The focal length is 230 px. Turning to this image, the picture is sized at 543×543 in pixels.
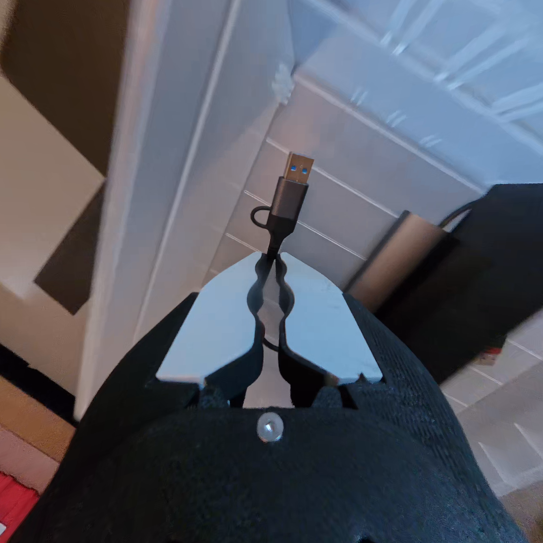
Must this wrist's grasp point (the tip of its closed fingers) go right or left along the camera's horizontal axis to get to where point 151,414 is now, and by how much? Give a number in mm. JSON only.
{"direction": "left", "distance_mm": 29}

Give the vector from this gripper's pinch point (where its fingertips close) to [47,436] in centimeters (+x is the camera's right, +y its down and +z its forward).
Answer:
(-25.2, 19.5, 11.3)

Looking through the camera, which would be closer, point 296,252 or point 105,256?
point 105,256

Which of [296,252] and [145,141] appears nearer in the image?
[145,141]

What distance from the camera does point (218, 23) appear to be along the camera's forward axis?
62mm

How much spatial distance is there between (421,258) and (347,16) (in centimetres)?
12.5

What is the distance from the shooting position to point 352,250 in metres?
0.164

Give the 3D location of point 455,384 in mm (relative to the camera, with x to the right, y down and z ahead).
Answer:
(160, 98, 199)

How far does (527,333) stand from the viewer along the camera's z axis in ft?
0.556

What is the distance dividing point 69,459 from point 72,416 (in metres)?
0.355

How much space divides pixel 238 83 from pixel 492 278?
13.6cm

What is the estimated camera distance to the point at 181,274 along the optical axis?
14.0 cm

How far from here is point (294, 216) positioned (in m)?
0.123

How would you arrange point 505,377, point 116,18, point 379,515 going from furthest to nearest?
point 505,377 → point 116,18 → point 379,515

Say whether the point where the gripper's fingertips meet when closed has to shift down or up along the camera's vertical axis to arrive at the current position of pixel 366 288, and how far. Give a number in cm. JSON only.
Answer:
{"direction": "down", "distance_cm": 2.1}

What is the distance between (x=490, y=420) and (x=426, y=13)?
278mm

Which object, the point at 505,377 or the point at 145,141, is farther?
the point at 505,377

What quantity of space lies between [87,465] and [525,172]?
0.186 meters

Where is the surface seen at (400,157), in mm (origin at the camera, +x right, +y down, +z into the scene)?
(77, -68, 136)

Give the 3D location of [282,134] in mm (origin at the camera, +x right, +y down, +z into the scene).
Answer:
(7, -84, 140)

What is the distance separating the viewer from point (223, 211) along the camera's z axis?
0.148 m

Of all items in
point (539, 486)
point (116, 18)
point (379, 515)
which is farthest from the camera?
point (539, 486)

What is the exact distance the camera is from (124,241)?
2.96 inches

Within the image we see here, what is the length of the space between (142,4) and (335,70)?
98mm

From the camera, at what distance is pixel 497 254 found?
106 mm

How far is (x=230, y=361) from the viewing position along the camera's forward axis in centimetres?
6.8

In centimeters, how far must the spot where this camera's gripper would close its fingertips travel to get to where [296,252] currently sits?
3.3
